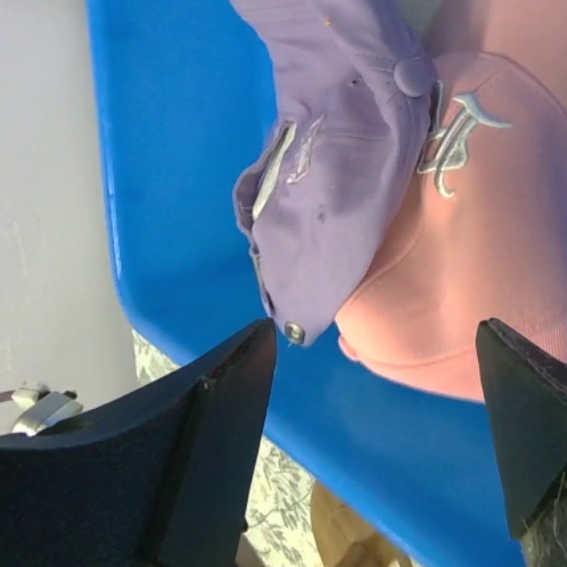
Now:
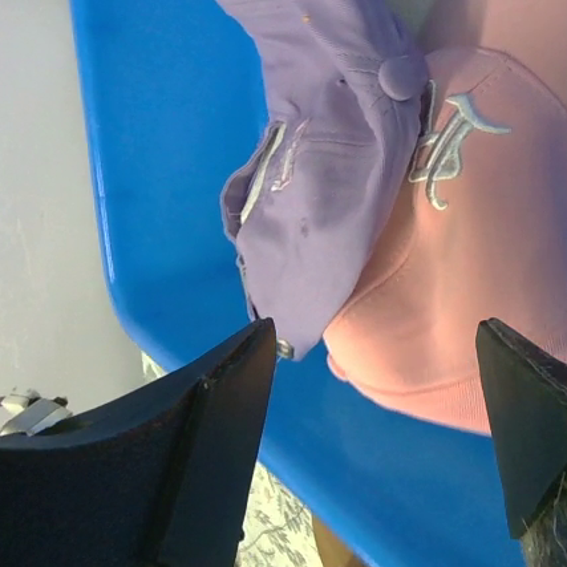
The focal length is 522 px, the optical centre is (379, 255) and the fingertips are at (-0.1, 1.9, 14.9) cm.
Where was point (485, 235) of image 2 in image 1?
[488, 220]
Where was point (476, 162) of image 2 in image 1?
[481, 154]
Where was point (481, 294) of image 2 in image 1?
[485, 273]
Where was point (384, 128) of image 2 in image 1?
[399, 121]
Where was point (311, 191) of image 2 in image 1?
[328, 180]
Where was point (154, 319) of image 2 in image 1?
[162, 314]
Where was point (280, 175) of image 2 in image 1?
[296, 168]
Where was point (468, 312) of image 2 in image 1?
[473, 290]
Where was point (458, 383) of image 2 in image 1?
[466, 353]
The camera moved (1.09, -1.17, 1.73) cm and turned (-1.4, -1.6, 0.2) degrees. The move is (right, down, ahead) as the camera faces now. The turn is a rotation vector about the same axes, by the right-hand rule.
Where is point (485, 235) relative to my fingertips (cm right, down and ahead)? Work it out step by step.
Same point in image 1: (488, 220)
Lens distortion: small
With the camera's turn undone = (488, 220) rotated by (1.4, 1.6, -0.2) degrees = (503, 206)
Shift in y = 206 - 235 = -29 px
Pixels from centre = 206 - 255 = -49 px
Depth = (focal length × move down - pixels from centre × move ahead) / shift = (522 × (-1.17) - (-49) × 1.73) / (-29) = (-610.74 - (-84.77)) / (-29) = -525.97 / (-29) = 18.1 cm
Right of the camera = (x - centre x) × depth / focal length = (485 - 379) × 18.1 / 522 = 3.7 cm
Down from the camera = (y - centre y) × depth / focal length = (235 - 255) × 18.1 / 522 = -0.7 cm
Offset = (right, down, depth) - fingertips = (3.7, -0.7, 18.1) - (-0.1, 1.9, 14.9) = (3.8, -2.6, 3.2) cm
Between the fingers? no
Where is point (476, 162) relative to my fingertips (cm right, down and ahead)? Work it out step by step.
Same point in image 1: (481, 154)
Lens distortion: small
With the camera's turn undone = (481, 154) rotated by (1.4, 1.6, -0.2) degrees = (496, 140)
Shift in y = 140 - 162 = -22 px
Pixels from centre = 140 - 255 = -115 px
Depth = (focal length × move down - pixels from centre × move ahead) / shift = (522 × (-1.17) - (-115) × 1.73) / (-22) = (-610.74 - (-198.95)) / (-22) = -411.79 / (-22) = 18.7 cm
Right of the camera = (x - centre x) × depth / focal length = (476 - 379) × 18.7 / 522 = 3.5 cm
Down from the camera = (y - centre y) × depth / focal length = (162 - 255) × 18.7 / 522 = -3.3 cm
Offset = (right, down, depth) - fingertips = (3.5, -3.3, 18.7) - (-0.1, 1.9, 14.9) = (3.6, -5.2, 3.8) cm
Between the fingers? no
